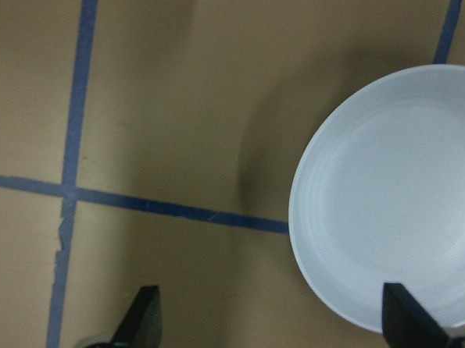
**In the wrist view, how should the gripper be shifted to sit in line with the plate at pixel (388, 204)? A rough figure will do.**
Right by 10 centimeters and up by 1 centimeter.

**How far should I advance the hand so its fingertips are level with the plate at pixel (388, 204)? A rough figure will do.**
12 centimeters.

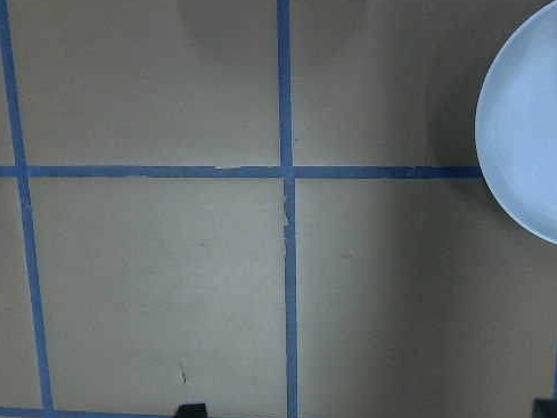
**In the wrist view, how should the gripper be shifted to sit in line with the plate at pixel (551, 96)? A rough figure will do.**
Right by 17 centimeters and up by 13 centimeters.

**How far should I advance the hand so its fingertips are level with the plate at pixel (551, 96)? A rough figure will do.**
28 centimeters.

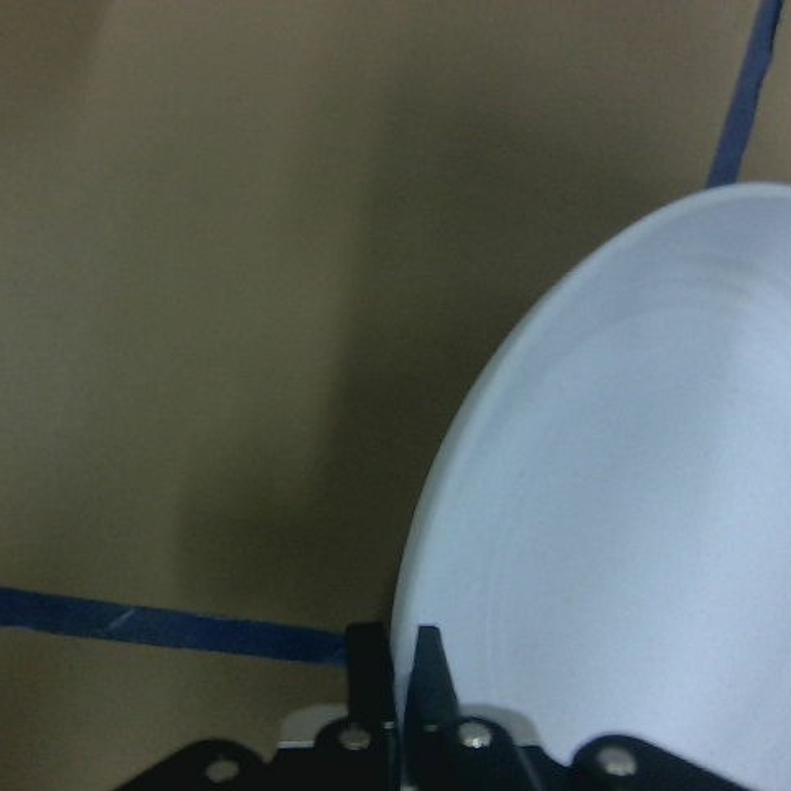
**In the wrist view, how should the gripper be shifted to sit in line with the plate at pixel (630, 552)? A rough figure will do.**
Right by 7 centimeters and up by 1 centimeter.

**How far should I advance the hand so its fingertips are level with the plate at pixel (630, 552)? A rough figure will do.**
5 centimeters.

